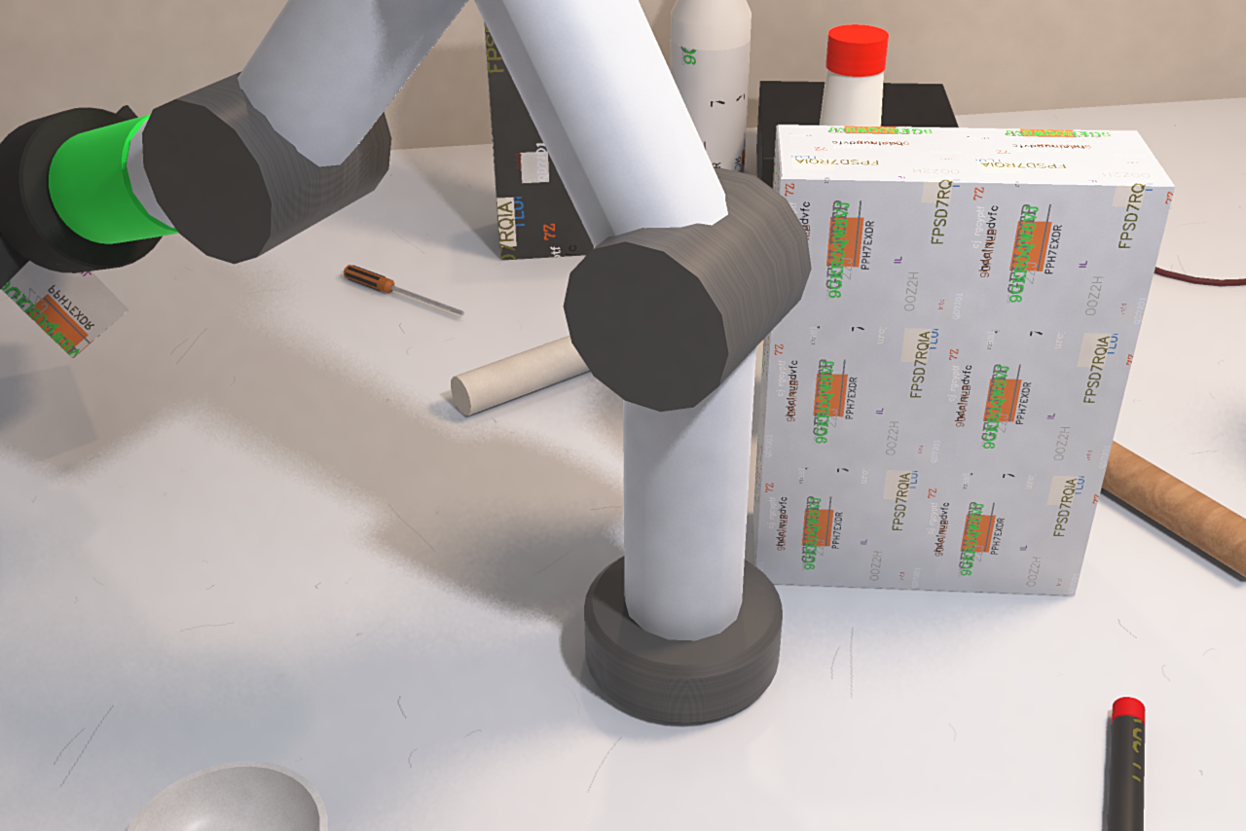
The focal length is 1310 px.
Range to the screwdriver at <387, 285>? A rough figure will do.
91 centimeters
farther from camera: the spot at pixel <1002, 339> or the spot at pixel <174, 6>?
the spot at pixel <174, 6>
What's nearer the camera in this picture, the spot at pixel <99, 290> or the spot at pixel <1081, 232>?
the spot at pixel <1081, 232>
Does the box at <951, 353> lie beyond 93 centimeters of the camera?
no
closer one? the spot at pixel <1215, 369> / the spot at pixel <1066, 355>
the spot at pixel <1066, 355>
The box at <951, 353> from the screwdriver at <387, 285>, distance? A rough figure will do.
46 centimeters
Please give distance of the spot at pixel <199, 830> from the spot at pixel <1215, 369>. A rough figure will do.
65 centimeters
